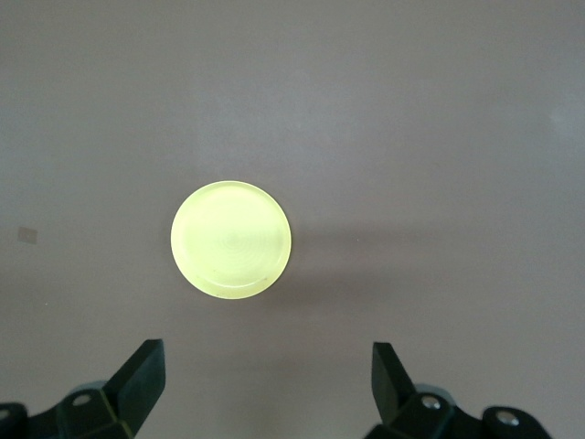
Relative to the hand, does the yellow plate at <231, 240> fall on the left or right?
Measured against the claw, the yellow plate at <231, 240> lies left.

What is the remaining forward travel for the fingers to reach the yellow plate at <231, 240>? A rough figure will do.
Looking down the gripper's axis, the fingertips are behind the yellow plate at <231, 240> by 16 in.

